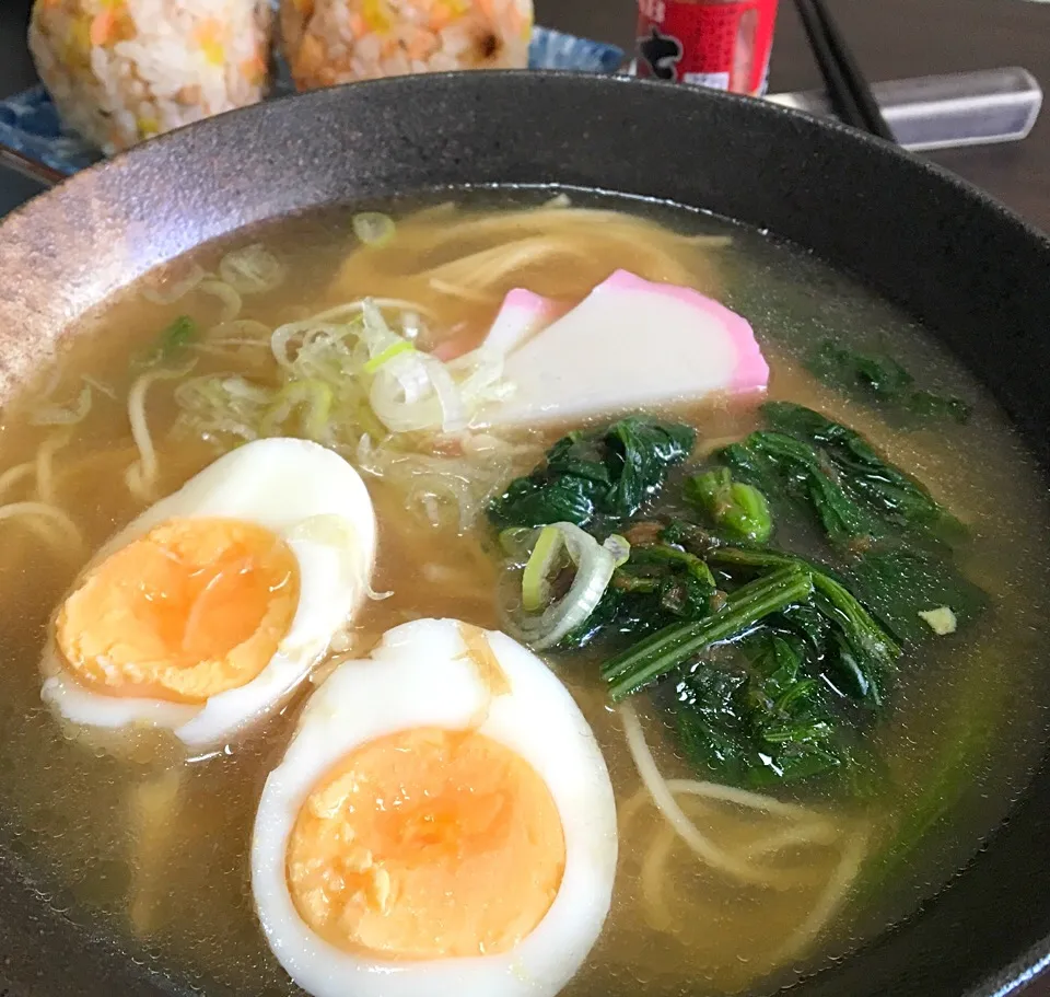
Q1. What's the camera's distance to the cooked spinach at <753, 595>? Roughly is fine. Tell me briefly.
A1. I'd estimate 213 millimetres.

Q2. Estimate how far from the lens the boiled egg half at <216, 596> is. Roughly is fine. Tell me briefly.
A2. Close to 209 millimetres.

Q3. What's the z-distance of the soft-boiled egg yolk at <427, 847> from the camera? Roughly is fine. Tell me briefly.
A3. About 187 millimetres from the camera.

Q4. Give me the depth of point <1046, 171>. Roughly is fine. Tell me briefly.
A4. Maybe 318 millimetres.

Q5. How far does the camera sit from point <263, 617>? Roughly is fine. Tell me briefly.
A5. Point <263, 617> sits about 208 millimetres away.

